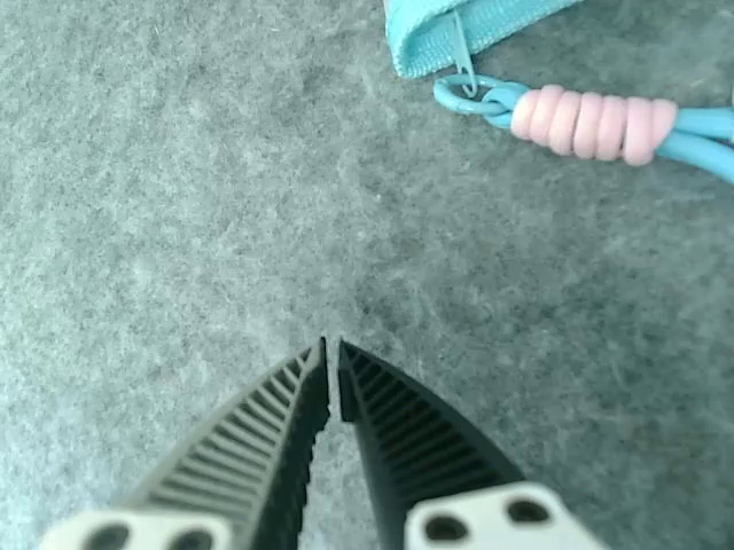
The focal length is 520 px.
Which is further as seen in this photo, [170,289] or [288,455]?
[170,289]

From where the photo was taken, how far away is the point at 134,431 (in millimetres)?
174

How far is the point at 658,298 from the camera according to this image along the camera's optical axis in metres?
0.128

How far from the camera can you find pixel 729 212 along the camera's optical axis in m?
0.126

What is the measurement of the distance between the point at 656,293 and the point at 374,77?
0.337ft

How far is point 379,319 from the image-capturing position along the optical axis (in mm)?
151

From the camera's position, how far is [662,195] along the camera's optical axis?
13.1 cm

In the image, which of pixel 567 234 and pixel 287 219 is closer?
pixel 567 234

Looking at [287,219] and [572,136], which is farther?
[287,219]

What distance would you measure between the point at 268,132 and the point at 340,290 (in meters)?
0.061

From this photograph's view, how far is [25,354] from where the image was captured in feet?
0.643

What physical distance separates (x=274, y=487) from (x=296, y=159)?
4.39 inches

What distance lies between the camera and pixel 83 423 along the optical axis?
7.16 inches

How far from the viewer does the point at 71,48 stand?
217 mm

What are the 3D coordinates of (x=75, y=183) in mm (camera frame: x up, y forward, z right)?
(36, 203, -113)

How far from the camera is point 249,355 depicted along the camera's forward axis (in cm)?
16.3

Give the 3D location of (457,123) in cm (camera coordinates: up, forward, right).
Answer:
(4.5, 15.2, 2.7)

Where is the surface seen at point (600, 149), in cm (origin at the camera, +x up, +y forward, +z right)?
(3.2, 12.9, 5.8)

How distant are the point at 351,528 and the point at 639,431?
79 mm

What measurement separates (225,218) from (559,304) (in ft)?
0.358

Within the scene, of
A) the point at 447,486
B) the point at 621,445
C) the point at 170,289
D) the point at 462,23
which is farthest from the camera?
the point at 170,289

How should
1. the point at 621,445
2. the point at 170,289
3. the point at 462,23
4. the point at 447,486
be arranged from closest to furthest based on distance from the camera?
the point at 447,486
the point at 621,445
the point at 462,23
the point at 170,289

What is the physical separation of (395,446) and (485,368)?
5.2 cm
